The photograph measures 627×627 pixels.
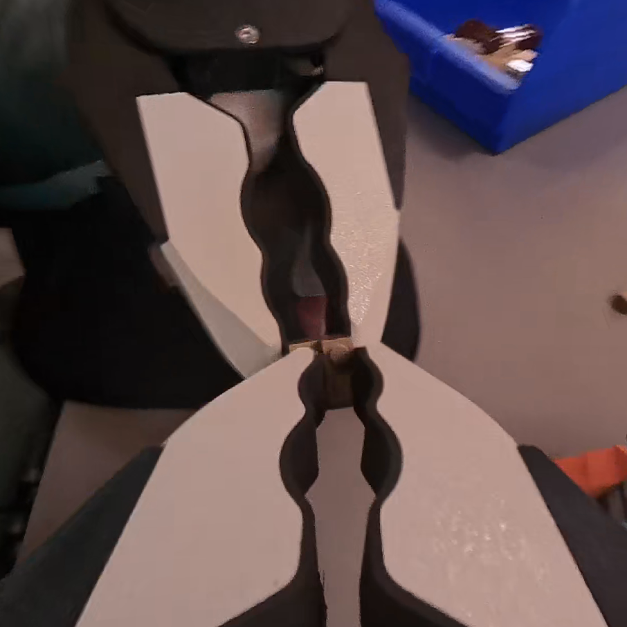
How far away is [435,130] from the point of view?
0.392 metres

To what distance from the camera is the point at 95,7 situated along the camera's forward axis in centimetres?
16.6

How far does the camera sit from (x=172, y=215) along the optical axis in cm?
15.6

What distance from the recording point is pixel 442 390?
10.7 cm

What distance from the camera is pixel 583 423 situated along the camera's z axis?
25.1 cm

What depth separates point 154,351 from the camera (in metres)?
0.240

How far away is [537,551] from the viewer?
2.77 inches

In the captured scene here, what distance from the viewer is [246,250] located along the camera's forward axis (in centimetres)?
15.9
